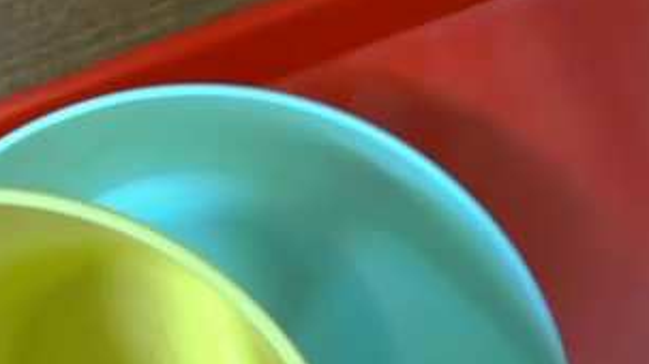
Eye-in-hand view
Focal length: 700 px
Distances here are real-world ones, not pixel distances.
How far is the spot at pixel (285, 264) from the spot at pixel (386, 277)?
approx. 2.0 cm
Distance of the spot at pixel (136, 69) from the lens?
approx. 13.6 cm
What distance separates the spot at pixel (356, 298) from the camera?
approx. 12.9 cm
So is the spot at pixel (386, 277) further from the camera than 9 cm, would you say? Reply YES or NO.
YES
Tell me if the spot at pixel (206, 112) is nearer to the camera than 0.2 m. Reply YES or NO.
YES
